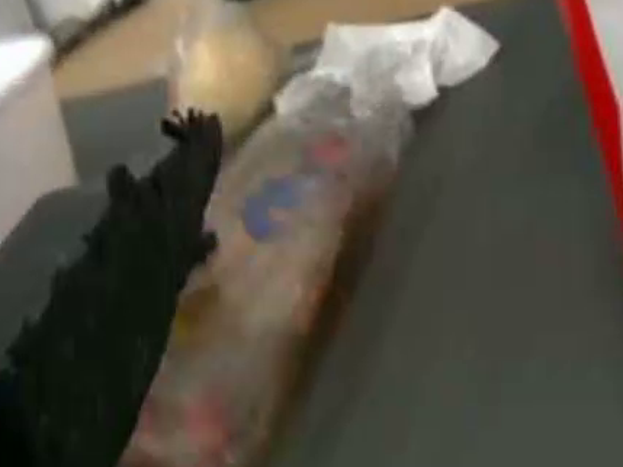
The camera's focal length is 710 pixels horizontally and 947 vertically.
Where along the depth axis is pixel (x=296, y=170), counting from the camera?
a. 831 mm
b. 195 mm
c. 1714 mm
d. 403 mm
d
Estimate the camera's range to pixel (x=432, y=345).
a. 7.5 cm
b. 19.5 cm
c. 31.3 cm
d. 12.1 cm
c
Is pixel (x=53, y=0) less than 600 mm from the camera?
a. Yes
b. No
b
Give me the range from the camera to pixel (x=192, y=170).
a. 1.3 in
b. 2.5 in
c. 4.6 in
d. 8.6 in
c
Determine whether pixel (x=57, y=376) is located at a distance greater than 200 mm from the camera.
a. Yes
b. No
b
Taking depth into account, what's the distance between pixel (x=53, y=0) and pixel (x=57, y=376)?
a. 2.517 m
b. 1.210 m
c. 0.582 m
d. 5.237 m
b
